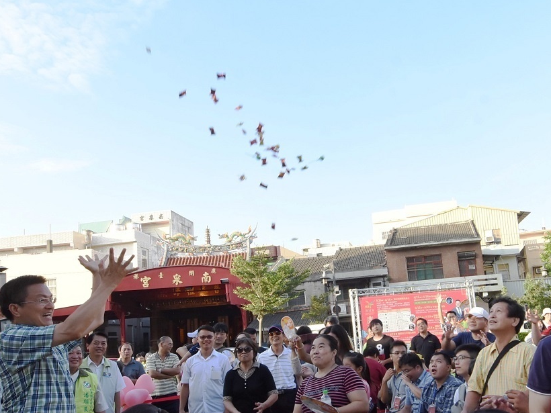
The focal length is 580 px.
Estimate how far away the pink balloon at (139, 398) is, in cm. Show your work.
Edge pixels: (124, 401), (149, 393)
Real span ≈ 30.2 cm
Span in pixels = √((149 − 124)² + (401 − 393)²) = 26 px
Depth = focal length × real span / span in pixels = 580 × 30.2 / 26 = 673.7 cm
